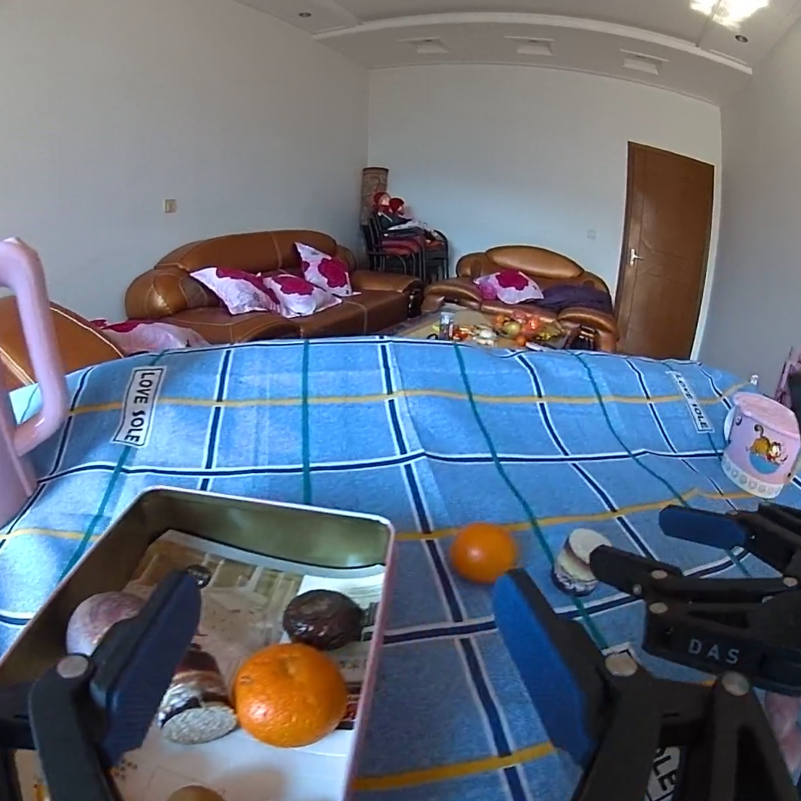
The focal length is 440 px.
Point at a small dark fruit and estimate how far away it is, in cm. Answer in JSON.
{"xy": [327, 620], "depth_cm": 19.3}
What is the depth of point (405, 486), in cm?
32.5
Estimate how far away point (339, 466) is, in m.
0.344
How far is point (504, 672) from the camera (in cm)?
19.1
